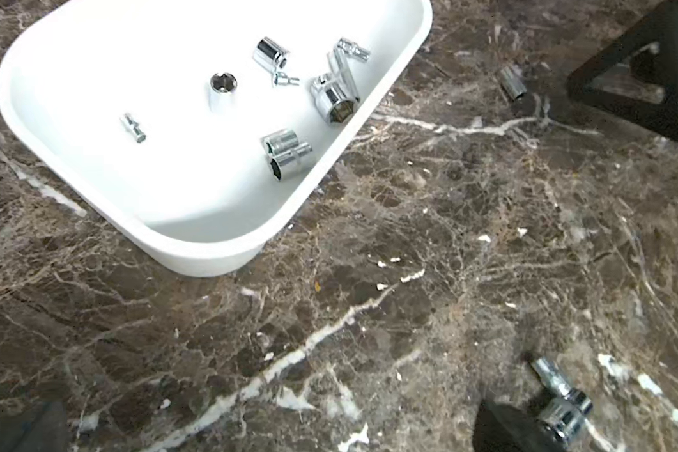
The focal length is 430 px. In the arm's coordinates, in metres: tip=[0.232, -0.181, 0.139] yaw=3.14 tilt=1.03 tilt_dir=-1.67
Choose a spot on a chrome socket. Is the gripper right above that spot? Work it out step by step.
Chrome socket: at (335, 104)
Spot straight below the gripper: (235, 446)
Offset right in the picture ≈ 0.058 m
Offset up in the picture ≈ 0.186 m
Picture right, in the arm's axes = (cos(yaw), sin(yaw)) = (cos(3.14), sin(3.14)) = (-1.000, 0.002)
Picture up, in the arm's axes = (-sin(yaw), cos(yaw)) = (-0.002, -1.000)
Move = offset right * picture right + offset up * picture up = 0.058 * (-1.000, 0.002) + 0.186 * (-0.002, -1.000) = (-0.058, -0.186) m
Target = tip + move = (0.232, -0.181) + (-0.058, -0.186) = (0.174, -0.367) m
Length of the move = sqrt((-0.058)^2 + (-0.186)^2) = 0.195 m
Lined up (within 0.02 m)? 0.195 >= 0.02, so no
